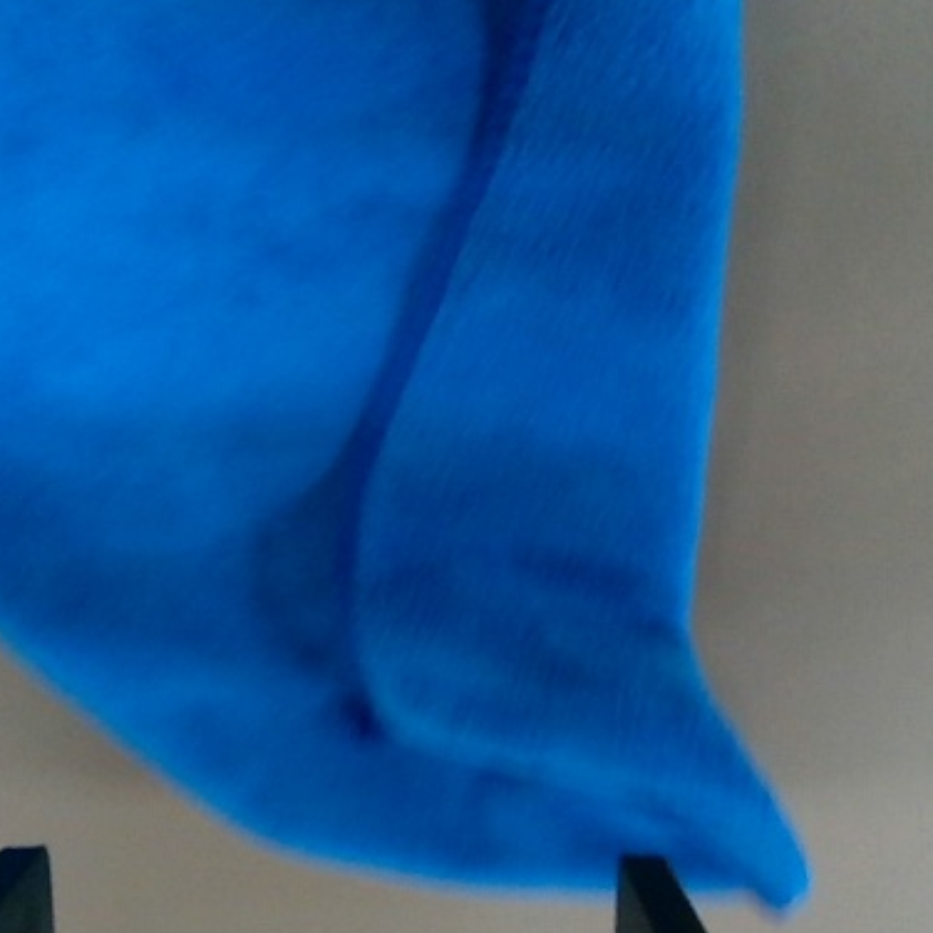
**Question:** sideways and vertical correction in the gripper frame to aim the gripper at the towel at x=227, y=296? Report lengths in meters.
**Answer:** Go 0.026 m to the left and 0.102 m up.

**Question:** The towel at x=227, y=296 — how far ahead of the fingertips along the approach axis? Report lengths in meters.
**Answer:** 0.049 m ahead.

